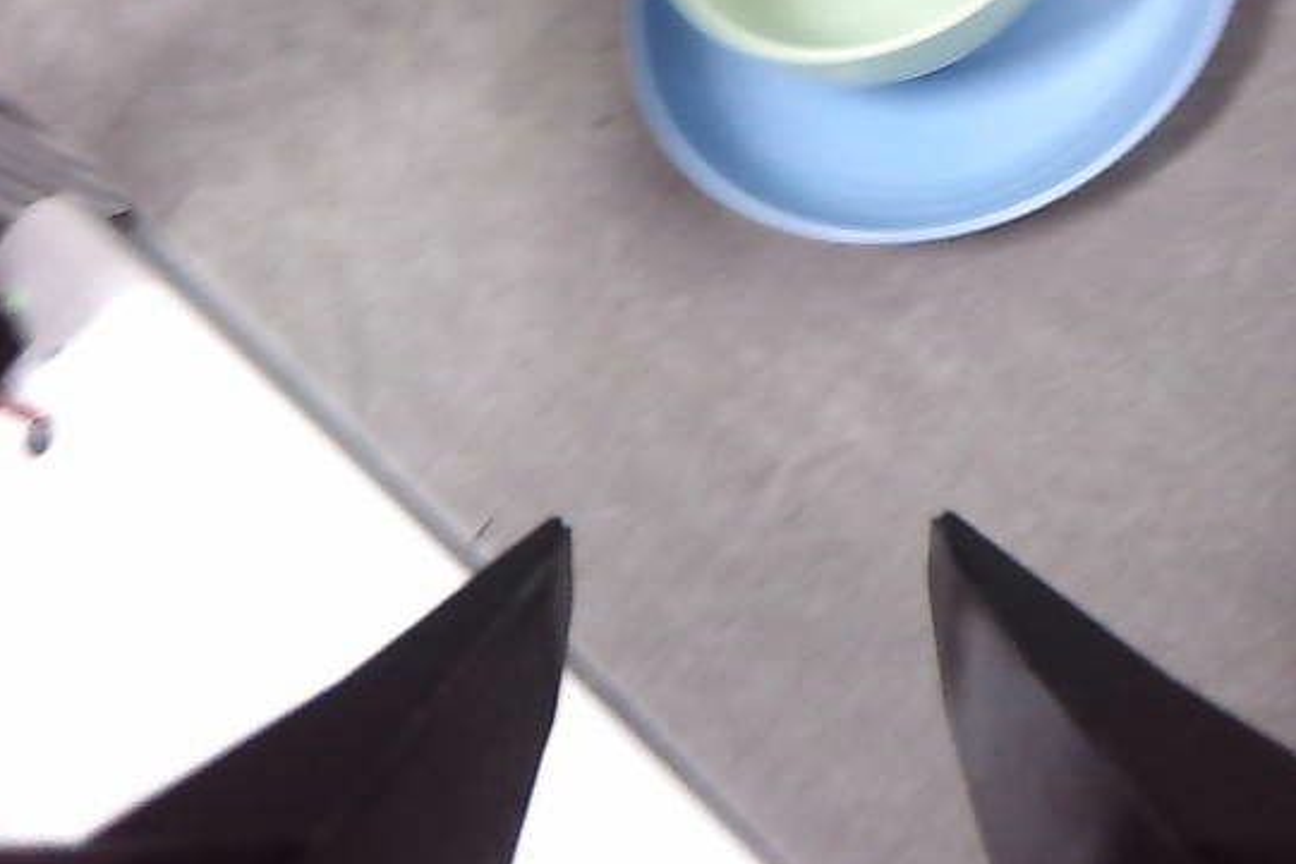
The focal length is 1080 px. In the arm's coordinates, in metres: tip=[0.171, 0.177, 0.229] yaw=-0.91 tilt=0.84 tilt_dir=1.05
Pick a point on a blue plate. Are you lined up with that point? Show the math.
Blue plate: at (978, 142)
Going straight down, the gripper lands at: (1036, 665)
Offset right in the image ≈ -0.001 m
Offset up in the image ≈ 0.162 m
Image right, in the arm's axes = (cos(yaw), sin(yaw)) = (cos(-0.91), sin(-0.91)) = (0.614, -0.790)
Image up, in the arm's axes = (-sin(yaw), cos(yaw)) = (0.790, 0.614)
Move = offset right · image right + offset up · image up = -0.001 · (0.614, -0.790) + 0.162 · (0.790, 0.614) = (0.127, 0.100) m
New position = tip + move = (0.171, 0.177) + (0.127, 0.100) = (0.298, 0.277) m
Length of the move = √(0.127² + 0.100²) = 0.162 m
Lined up (within 0.02 m)? 0.162 ≥ 0.02, so no
